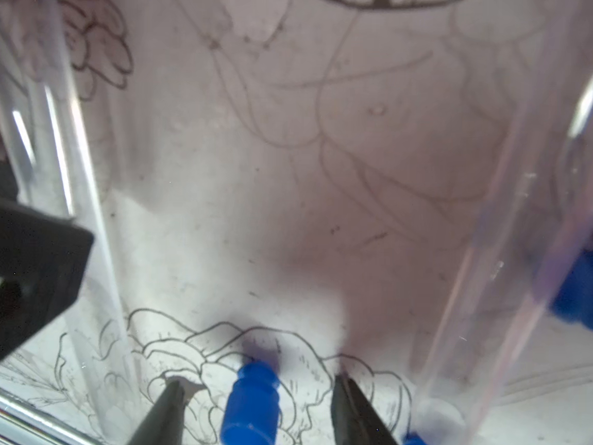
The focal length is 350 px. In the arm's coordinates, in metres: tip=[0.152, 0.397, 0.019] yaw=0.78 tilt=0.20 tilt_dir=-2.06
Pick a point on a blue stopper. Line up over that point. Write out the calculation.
Blue stopper: at (249, 425)
Spot straight below the gripper: (262, 401)
Gap right in the picture ≈ -0.001 m
Gap up in the picture ≈ 0.001 m
Picture right, in the arm's axes = (cos(yaw), sin(yaw)) = (cos(0.78), sin(0.78)) = (0.711, 0.703)
Picture up, in the arm's axes = (-sin(yaw), cos(yaw)) = (-0.703, 0.711)
Move = gap right · picture right + gap up · picture up = -0.001 · (0.711, 0.703) + 0.001 · (-0.703, 0.711) = (-0.001, 0.000) m
Target = tip + move = (0.152, 0.397) + (-0.001, 0.000) = (0.151, 0.397) m
Distance to move = √((-0.001)² + 0.000²) = 0.001 m
Lined up before the move (within 0.02 m)? 0.001 < 0.02, so yes
